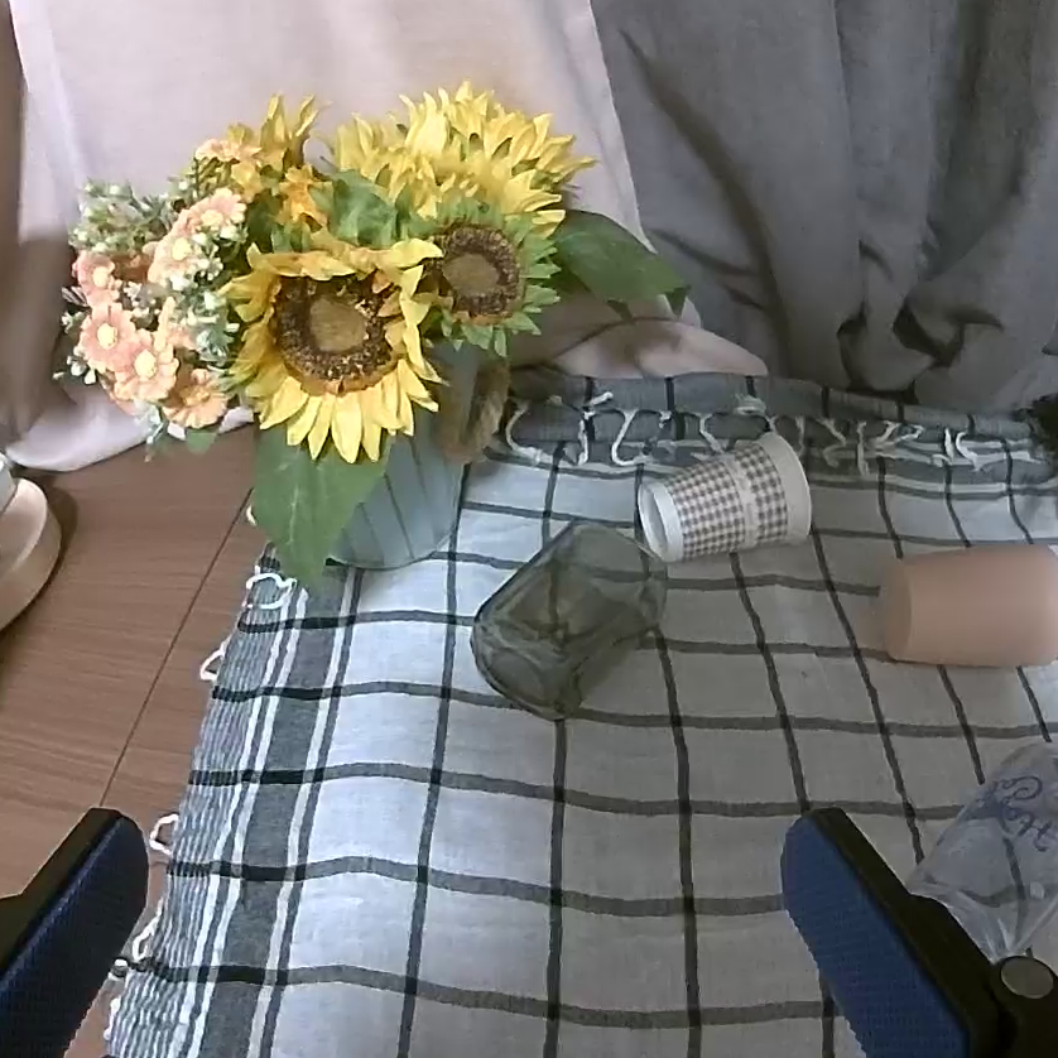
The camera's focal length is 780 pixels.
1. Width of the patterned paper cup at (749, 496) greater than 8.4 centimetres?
nope
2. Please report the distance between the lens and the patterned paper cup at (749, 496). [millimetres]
The patterned paper cup at (749, 496) appears at a camera distance of 432 millimetres.
